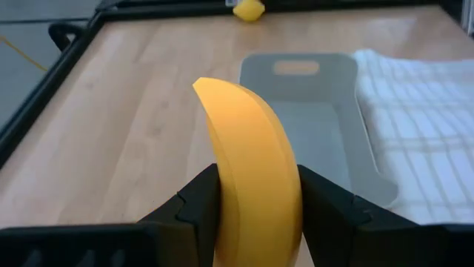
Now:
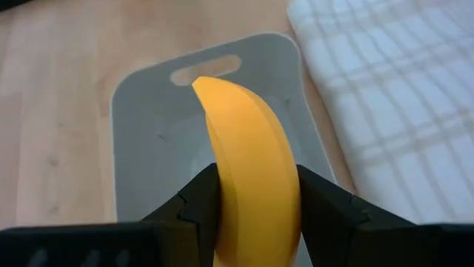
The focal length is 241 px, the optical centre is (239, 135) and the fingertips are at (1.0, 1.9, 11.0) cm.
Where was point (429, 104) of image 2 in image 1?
[438, 127]
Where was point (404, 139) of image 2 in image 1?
[416, 142]
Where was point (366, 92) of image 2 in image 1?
[393, 112]
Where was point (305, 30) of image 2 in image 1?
[361, 68]
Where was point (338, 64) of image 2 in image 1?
[377, 92]
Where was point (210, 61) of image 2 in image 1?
[302, 61]
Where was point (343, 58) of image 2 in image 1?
[381, 90]
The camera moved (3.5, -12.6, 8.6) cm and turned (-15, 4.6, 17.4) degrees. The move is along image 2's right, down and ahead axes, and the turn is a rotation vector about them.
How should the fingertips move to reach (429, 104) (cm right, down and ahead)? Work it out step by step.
In image 1: (438, 127)
Lens distortion: small
Without the rotation = (438, 127) rotated by (15, -4.6, -17.4) degrees = (400, 7)
Shift in y = 7 - 104 = -97 px
Pixels from centre = 7 - 135 = -128 px
Depth = (focal length × move down - pixels from centre × move ahead) / shift = (241 × (-12.6) - (-128) × 8.6) / (-97) = (-3036.6 - (-1100.8)) / (-97) = -1935.8 / (-97) = 20.0 cm
Right of the camera ≈ 16.1 cm
Down from the camera ≈ -2.7 cm
Offset = (right, down, depth) - fingertips = (16.1, -2.7, 20.0) - (1.0, 1.9, 11.0) = (15.1, -4.6, 9.0) cm
Between the fingers? no
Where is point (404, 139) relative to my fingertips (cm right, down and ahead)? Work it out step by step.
In image 1: (416, 142)
Lens distortion: small
Without the rotation = (416, 142) rotated by (15, -4.6, -17.4) degrees = (381, 29)
Shift in y = 29 - 139 = -110 px
Pixels from centre = 29 - 135 = -106 px
Depth = (focal length × move down - pixels from centre × move ahead) / shift = (241 × (-12.6) - (-106) × 8.6) / (-110) = (-3036.6 - (-911.6)) / (-110) = -2125 / (-110) = 19.3 cm
Right of the camera ≈ 13.4 cm
Down from the camera ≈ 0.3 cm
Offset = (right, down, depth) - fingertips = (13.4, 0.3, 19.3) - (1.0, 1.9, 11.0) = (12.4, -1.6, 8.3) cm
Between the fingers? no
